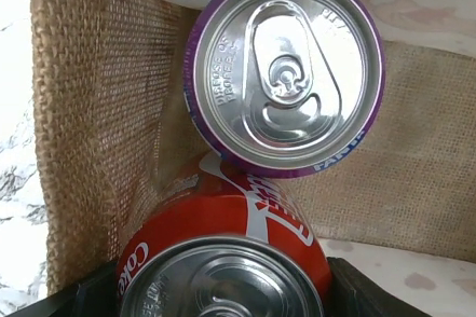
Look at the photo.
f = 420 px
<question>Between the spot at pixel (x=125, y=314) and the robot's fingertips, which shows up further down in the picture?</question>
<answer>The spot at pixel (x=125, y=314)</answer>
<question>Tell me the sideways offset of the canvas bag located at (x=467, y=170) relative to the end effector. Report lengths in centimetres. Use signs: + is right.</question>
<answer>13.5</answer>
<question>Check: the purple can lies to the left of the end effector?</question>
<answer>Nope</answer>
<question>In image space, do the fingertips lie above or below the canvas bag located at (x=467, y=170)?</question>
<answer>Below</answer>
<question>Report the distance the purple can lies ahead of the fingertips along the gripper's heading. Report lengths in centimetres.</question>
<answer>2.1</answer>
